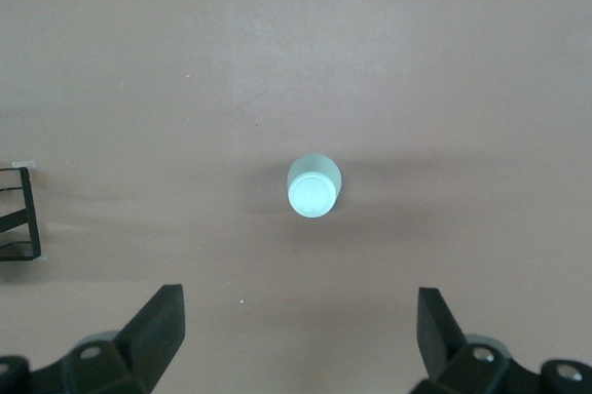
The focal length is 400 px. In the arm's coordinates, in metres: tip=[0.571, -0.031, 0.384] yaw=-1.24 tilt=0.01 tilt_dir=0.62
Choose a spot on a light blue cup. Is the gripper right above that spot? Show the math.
Light blue cup: at (313, 175)
Going straight down, the gripper lands at: (320, 175)
Error right in the picture ≈ -0.008 m
Error up in the picture ≈ -0.001 m
Picture right, in the arm's axes = (cos(yaw), sin(yaw)) = (cos(-1.24), sin(-1.24)) = (0.325, -0.946)
Picture up, in the arm's axes = (-sin(yaw), cos(yaw)) = (0.946, 0.325)
Move = error right × picture right + error up × picture up = -0.008 × (0.325, -0.946) + (-0.001) × (0.946, 0.325) = (-0.004, 0.007) m
Goal = tip + move = (0.571, -0.031) + (-0.004, 0.007) = (0.567, -0.024) m
Distance to move = √((-0.004)² + 0.007²) = 0.008 m
Lined up (within 0.02 m)? 0.008 < 0.02, so yes
